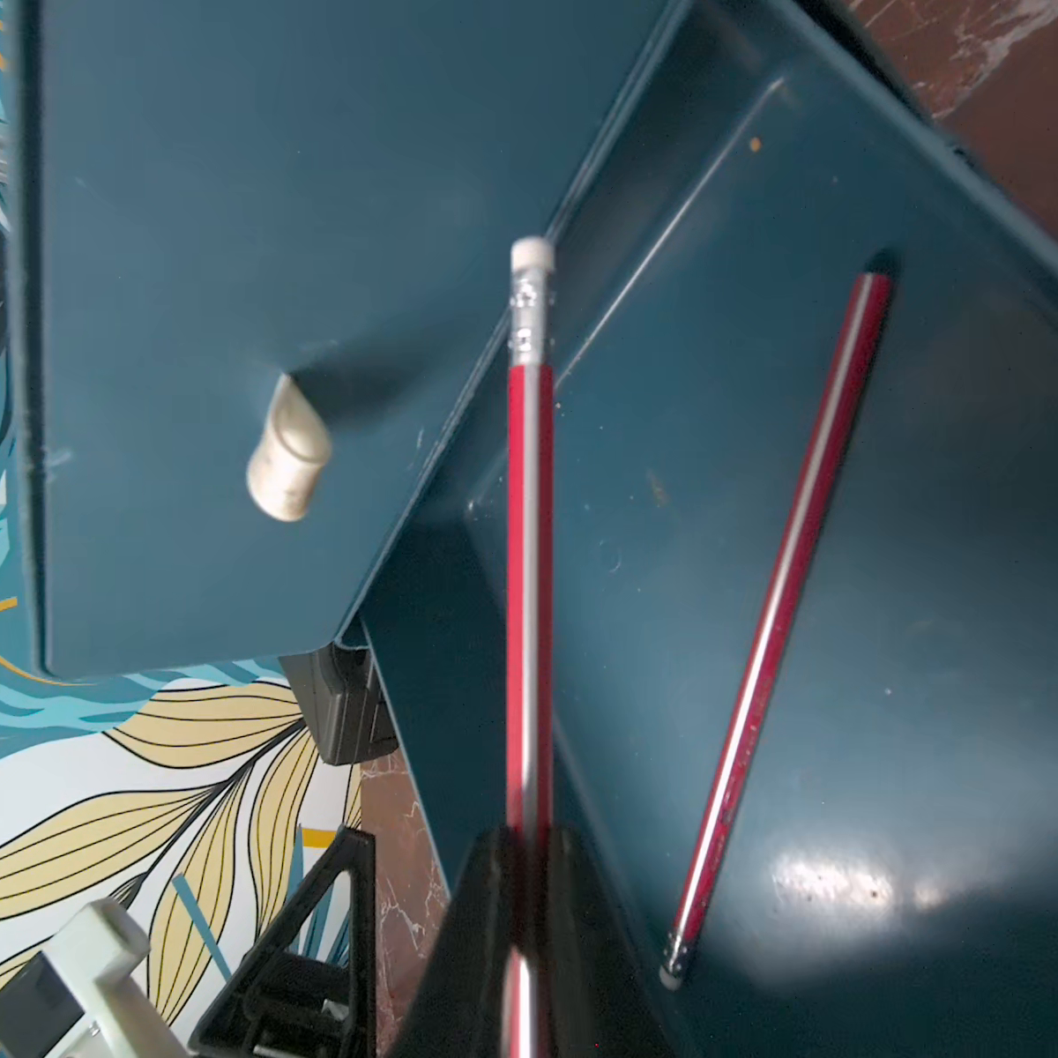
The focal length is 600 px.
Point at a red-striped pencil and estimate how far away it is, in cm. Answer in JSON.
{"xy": [870, 295], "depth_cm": 12.8}
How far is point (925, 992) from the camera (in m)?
0.13
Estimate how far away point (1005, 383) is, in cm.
11.4
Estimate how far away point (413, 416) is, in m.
0.13
